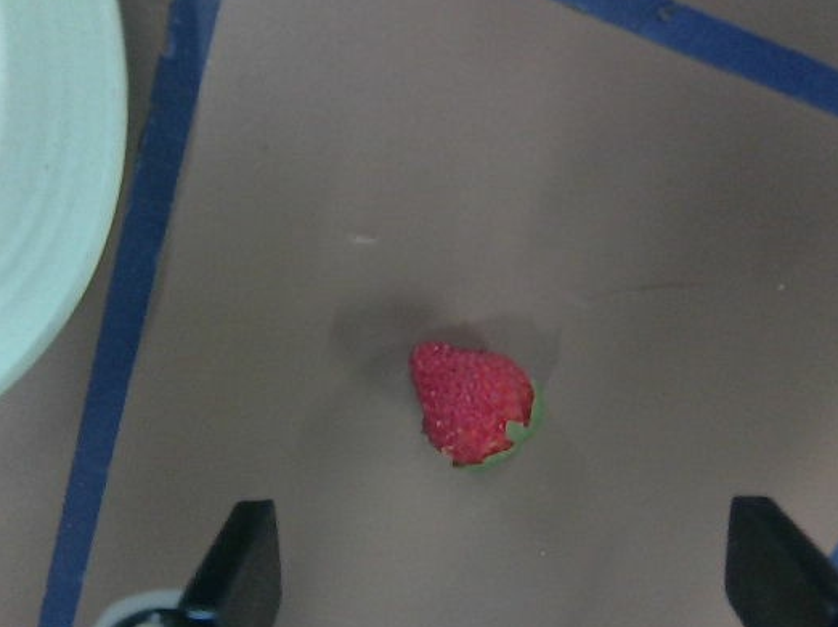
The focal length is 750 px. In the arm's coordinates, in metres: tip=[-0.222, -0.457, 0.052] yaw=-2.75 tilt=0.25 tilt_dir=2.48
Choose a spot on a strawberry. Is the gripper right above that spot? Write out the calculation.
Strawberry: pixel (477, 398)
Spot straight below the gripper: (474, 428)
Offset right in the picture ~ 0.001 m
Offset up in the picture ~ 0.007 m
Picture right, in the arm's axes = (cos(yaw), sin(yaw)) = (cos(-2.75), sin(-2.75)) = (-0.924, -0.382)
Picture up, in the arm's axes = (-sin(yaw), cos(yaw)) = (0.382, -0.924)
Move = offset right * picture right + offset up * picture up = 0.001 * (-0.924, -0.382) + 0.007 * (0.382, -0.924) = (0.002, -0.007) m
New position = tip + move = (-0.222, -0.457) + (0.002, -0.007) = (-0.220, -0.464) m
Distance to move = sqrt(0.002**2 + (-0.007)**2) = 0.007 m
Lined up (within 0.02 m)? 0.007 < 0.02, so yes
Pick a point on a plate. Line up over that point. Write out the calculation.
Plate: pixel (21, 32)
Spot straight below the gripper: (474, 428)
Offset right in the picture ~ -0.092 m
Offset up in the picture ~ 0.097 m
Picture right, in the arm's axes = (cos(yaw), sin(yaw)) = (cos(-2.75), sin(-2.75)) = (-0.924, -0.382)
Picture up, in the arm's axes = (-sin(yaw), cos(yaw)) = (0.382, -0.924)
Move = offset right * picture right + offset up * picture up = -0.092 * (-0.924, -0.382) + 0.097 * (0.382, -0.924) = (0.122, -0.054) m
New position = tip + move = (-0.222, -0.457) + (0.122, -0.054) = (-0.100, -0.511) m
Distance to move = sqrt(0.122**2 + (-0.054)**2) = 0.133 m
Lined up to begin with (within 0.02 m)? 0.133 >= 0.02, so no
